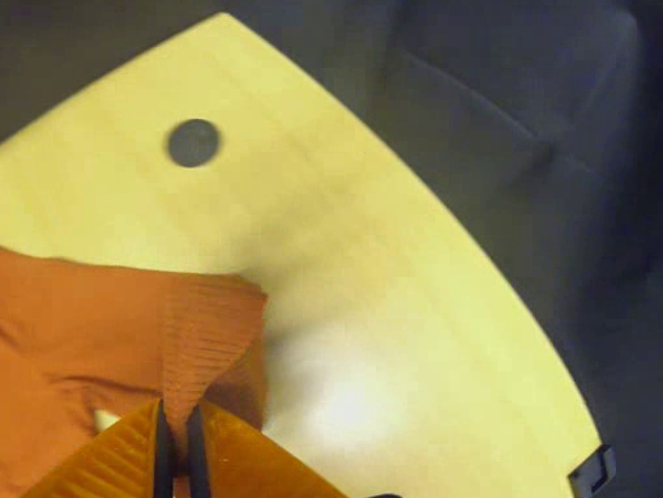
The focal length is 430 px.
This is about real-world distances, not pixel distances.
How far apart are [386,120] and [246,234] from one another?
0.54 metres

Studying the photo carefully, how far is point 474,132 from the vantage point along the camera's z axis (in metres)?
0.68

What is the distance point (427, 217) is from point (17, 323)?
38.0cm

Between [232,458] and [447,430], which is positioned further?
[447,430]

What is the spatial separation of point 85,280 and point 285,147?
0.747 feet

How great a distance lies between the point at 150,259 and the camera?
1.075 ft

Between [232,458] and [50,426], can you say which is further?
[50,426]

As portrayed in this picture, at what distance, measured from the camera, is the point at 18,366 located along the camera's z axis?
0.27m

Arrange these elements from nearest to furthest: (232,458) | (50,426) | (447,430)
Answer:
1. (232,458)
2. (50,426)
3. (447,430)

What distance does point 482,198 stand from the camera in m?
0.80

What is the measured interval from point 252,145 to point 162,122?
9.7 cm

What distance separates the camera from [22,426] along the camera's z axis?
251 millimetres

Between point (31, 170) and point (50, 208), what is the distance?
2.37 inches

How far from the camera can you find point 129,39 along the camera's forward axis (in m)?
0.34

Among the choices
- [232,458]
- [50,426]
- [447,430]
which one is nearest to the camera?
[232,458]

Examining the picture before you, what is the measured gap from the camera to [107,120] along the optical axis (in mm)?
361

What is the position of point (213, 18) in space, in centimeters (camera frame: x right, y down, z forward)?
(-12.0, -31.2, 41.6)

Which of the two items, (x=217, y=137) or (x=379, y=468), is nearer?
(x=379, y=468)

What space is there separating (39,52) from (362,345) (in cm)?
39.8

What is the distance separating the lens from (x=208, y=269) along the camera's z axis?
332 millimetres

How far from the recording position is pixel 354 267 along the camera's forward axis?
0.35 m

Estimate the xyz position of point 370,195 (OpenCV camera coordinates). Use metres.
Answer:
(0.036, -0.052, 0.371)

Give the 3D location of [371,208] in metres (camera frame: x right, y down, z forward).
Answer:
(0.036, -0.039, 0.368)
